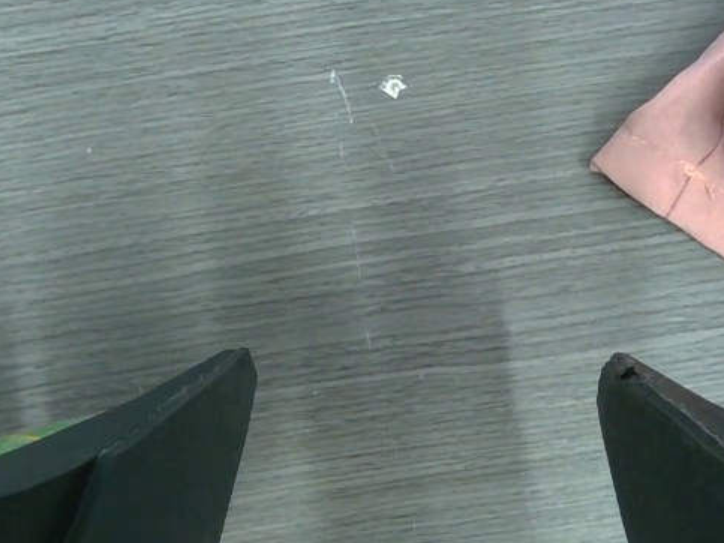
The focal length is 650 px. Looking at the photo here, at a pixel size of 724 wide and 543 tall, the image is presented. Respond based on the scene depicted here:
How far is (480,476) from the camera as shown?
7.94 inches

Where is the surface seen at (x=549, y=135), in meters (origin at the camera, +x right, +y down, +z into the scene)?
(0.062, -0.045, 0.209)

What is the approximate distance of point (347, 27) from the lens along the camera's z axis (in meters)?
0.218

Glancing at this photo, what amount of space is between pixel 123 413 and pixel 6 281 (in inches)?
5.33

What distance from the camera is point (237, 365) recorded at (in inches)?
5.68

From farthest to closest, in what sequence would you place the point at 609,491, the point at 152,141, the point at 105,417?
the point at 152,141 → the point at 609,491 → the point at 105,417

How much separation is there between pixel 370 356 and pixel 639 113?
0.111m

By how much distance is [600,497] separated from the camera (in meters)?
0.198

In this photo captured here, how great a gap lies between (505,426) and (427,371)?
0.100 ft

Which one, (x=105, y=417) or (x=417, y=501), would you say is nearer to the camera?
(x=105, y=417)

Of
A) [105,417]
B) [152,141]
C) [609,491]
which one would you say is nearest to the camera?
[105,417]

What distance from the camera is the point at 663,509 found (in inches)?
4.03

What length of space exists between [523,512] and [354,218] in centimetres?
10.8

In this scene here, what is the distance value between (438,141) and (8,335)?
15.1 cm

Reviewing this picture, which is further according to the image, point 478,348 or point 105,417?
point 478,348

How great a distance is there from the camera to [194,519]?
0.118 m

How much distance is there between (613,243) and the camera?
0.204 metres

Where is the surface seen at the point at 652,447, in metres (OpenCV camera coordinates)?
(0.050, 0.031, 0.107)

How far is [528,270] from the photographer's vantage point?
20.6 centimetres

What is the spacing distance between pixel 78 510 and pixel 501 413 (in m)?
0.145

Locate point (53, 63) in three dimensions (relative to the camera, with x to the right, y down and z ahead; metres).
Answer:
(-0.100, -0.068, 0.225)

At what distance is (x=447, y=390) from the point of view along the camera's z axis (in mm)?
205

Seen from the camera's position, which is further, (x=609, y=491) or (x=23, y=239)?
(x=23, y=239)
